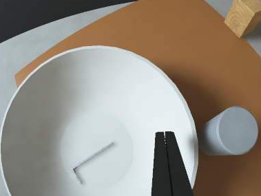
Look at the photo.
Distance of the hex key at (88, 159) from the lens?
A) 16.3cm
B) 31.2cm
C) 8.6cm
A
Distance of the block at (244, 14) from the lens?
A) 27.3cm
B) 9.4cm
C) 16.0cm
C
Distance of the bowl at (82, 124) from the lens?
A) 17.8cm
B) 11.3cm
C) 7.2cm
A
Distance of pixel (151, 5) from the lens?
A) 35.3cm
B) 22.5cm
B
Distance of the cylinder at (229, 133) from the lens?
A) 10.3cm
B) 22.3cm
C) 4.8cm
A
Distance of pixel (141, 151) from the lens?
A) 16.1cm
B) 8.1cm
A
